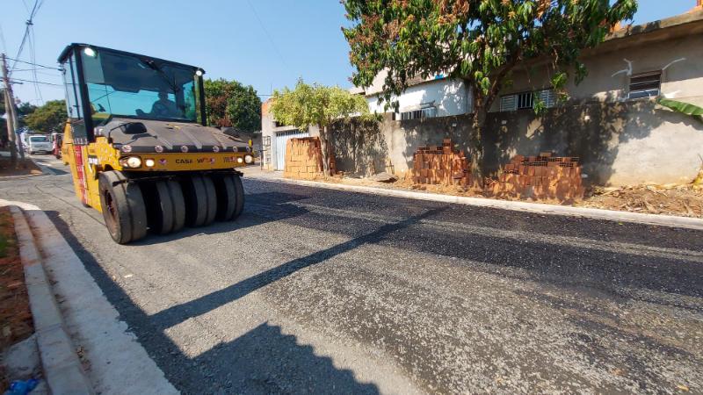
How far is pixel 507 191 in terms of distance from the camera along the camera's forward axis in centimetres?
854

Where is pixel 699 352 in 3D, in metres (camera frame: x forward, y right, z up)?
(2.18, 2.50, -1.11)

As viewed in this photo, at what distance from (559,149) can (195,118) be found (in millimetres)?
9663

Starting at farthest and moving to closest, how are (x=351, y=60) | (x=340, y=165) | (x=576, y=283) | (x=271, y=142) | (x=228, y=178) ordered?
(x=271, y=142), (x=340, y=165), (x=351, y=60), (x=228, y=178), (x=576, y=283)

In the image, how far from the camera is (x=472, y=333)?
2.42 meters

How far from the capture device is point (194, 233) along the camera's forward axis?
5.29 metres

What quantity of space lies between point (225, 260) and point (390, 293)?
7.52 feet

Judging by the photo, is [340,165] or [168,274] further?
[340,165]

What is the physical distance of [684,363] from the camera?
2.06m

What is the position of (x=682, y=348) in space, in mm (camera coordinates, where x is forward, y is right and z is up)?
(2219, 2420, -1109)

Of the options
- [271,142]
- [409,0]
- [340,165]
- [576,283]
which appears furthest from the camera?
[271,142]

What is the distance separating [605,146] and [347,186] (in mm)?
7682

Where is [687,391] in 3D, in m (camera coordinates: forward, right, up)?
(1.82, 2.01, -1.17)

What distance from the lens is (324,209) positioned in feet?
23.7

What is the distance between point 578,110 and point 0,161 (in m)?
31.7

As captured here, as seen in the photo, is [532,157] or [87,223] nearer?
[87,223]

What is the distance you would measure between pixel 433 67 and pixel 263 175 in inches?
425

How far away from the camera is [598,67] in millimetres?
8977

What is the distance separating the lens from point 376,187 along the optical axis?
10852mm

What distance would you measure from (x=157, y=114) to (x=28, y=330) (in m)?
4.41

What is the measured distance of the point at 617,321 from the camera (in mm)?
2561

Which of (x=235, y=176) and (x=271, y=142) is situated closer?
(x=235, y=176)

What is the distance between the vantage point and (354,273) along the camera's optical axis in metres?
3.58
